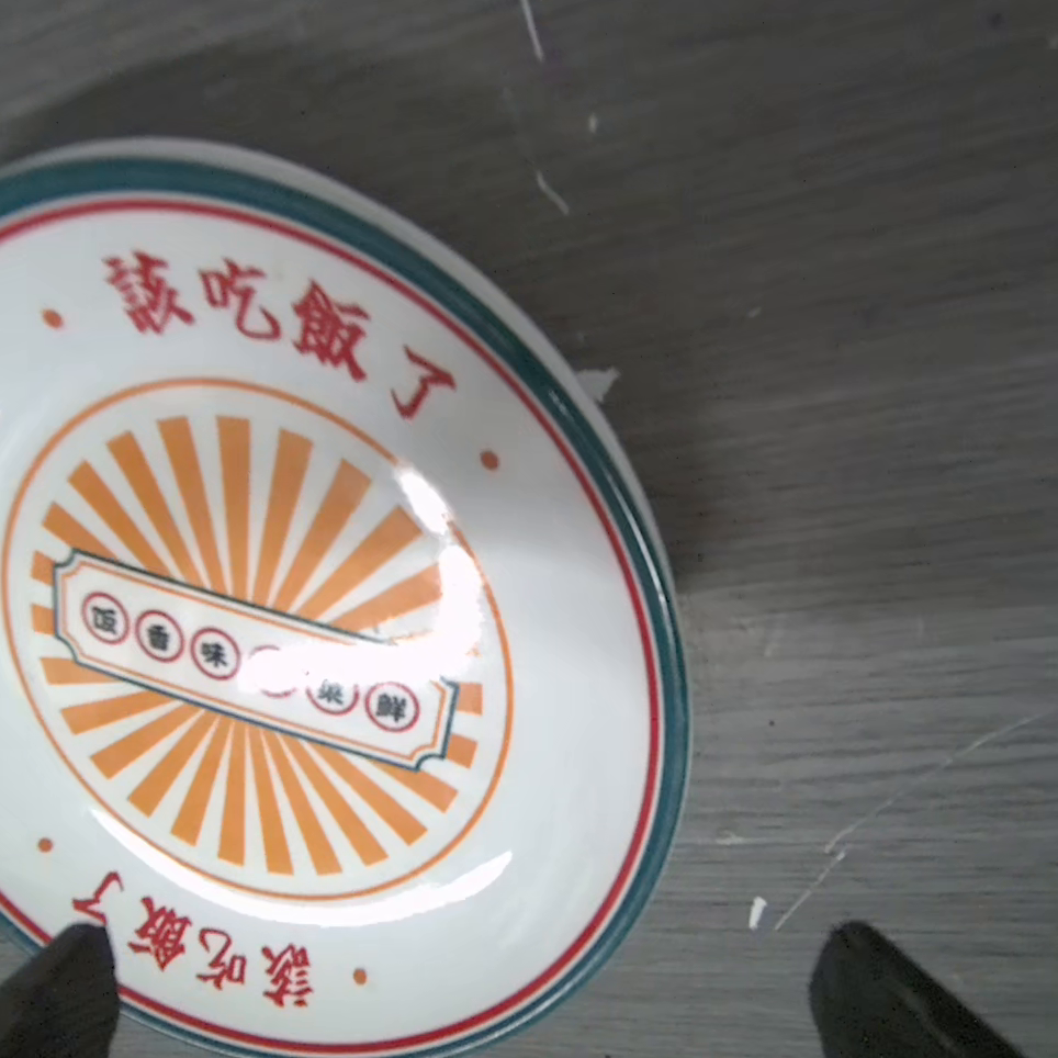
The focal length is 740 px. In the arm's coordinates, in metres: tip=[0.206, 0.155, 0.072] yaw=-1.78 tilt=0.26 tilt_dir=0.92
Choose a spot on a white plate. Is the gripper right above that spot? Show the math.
White plate: pixel (236, 583)
Going straight down, the gripper lands at: (534, 768)
Error right in the picture: about -0.059 m
Error up in the picture: about 0.024 m
Picture right, in the arm's axes = (cos(yaw), sin(yaw)) = (cos(-1.78), sin(-1.78)) = (-0.208, -0.978)
Picture up, in the arm's axes = (-sin(yaw), cos(yaw)) = (0.978, -0.208)
Move = error right * picture right + error up * picture up = -0.059 * (-0.208, -0.978) + 0.024 * (0.978, -0.208) = (0.036, 0.053) m
Goal = tip + move = (0.206, 0.155) + (0.036, 0.053) = (0.242, 0.208) m
Distance to move = sqrt(0.036^2 + 0.053^2) = 0.064 m
Lined up (within 0.02 m)? 0.064 >= 0.02, so no
